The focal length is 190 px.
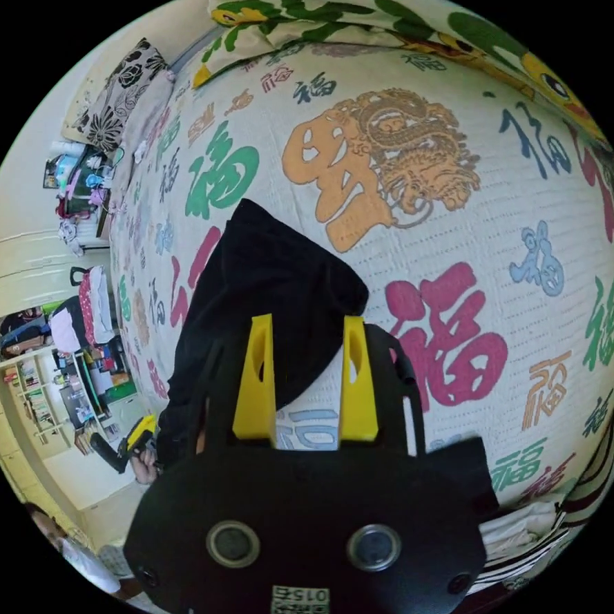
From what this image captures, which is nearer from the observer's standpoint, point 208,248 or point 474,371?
point 474,371

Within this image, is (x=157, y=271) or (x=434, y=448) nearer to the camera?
(x=434, y=448)

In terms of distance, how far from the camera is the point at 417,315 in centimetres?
12.8

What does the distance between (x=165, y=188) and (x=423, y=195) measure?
41.1 cm

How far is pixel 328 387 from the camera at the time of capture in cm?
16.6

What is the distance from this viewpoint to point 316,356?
16.3cm

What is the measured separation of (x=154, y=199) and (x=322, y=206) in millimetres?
399

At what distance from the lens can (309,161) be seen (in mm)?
151

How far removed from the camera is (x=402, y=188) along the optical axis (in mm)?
121

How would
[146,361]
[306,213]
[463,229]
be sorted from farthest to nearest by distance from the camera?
[146,361] > [306,213] > [463,229]

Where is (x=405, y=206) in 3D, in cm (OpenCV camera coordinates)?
(7.1, -7.5, 12.2)

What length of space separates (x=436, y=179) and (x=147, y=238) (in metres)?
0.50

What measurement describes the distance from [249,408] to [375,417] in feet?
0.15

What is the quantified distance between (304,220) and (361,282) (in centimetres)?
7.2

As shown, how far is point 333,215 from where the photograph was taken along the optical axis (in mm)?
148

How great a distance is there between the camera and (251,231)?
18.2 centimetres

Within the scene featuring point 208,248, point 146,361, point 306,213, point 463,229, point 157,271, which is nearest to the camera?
point 463,229

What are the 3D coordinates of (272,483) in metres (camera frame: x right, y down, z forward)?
(-0.009, 0.046, 0.038)

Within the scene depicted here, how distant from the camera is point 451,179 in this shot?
102 mm

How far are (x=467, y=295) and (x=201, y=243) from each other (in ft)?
0.92

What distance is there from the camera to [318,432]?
0.583 ft

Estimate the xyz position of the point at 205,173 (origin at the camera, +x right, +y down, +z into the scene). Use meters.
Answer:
(-0.137, -0.183, 0.211)

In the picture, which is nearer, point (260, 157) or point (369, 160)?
point (369, 160)
